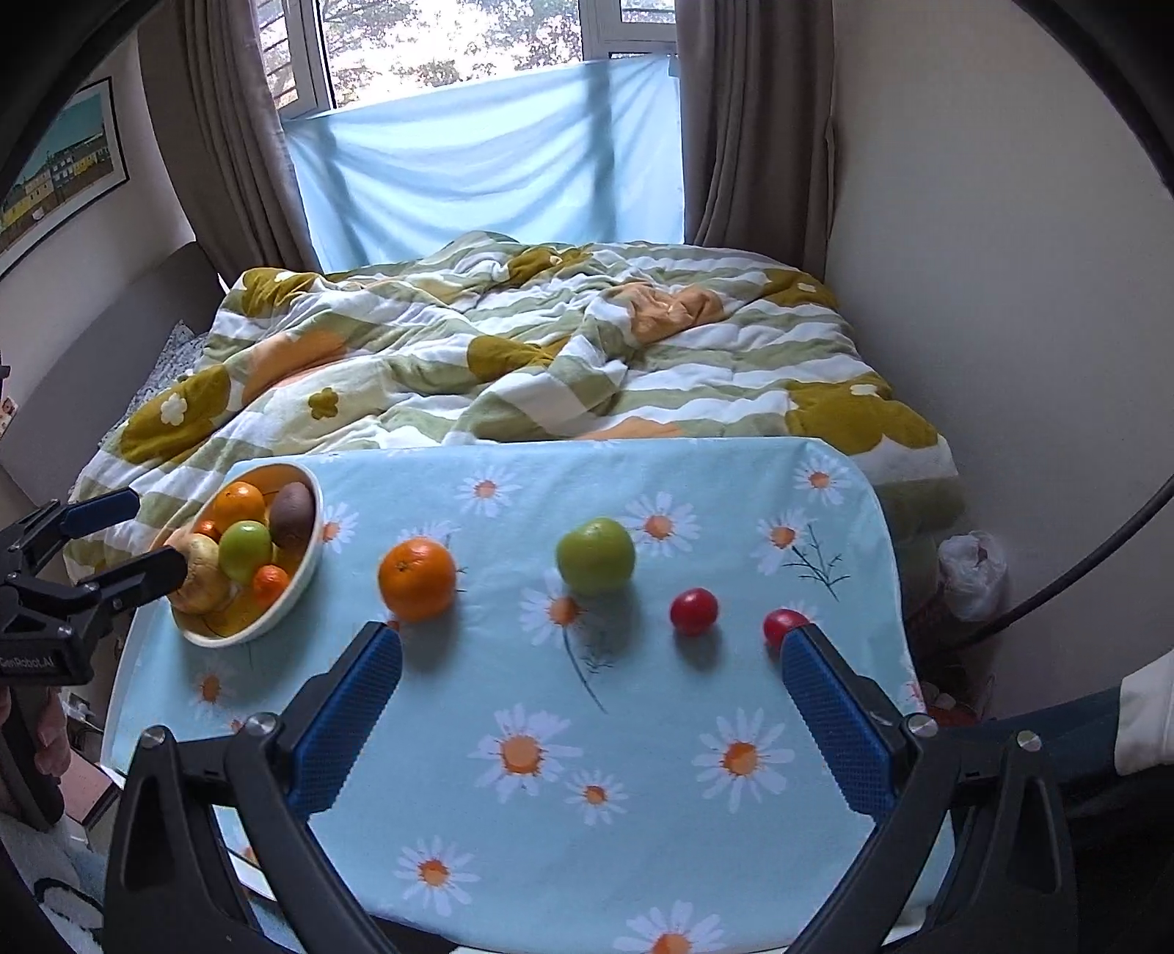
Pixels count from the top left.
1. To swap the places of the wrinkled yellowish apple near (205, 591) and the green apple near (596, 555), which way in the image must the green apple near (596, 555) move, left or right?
Left
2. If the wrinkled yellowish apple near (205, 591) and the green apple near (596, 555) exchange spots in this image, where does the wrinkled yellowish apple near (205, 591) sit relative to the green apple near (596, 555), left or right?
Right
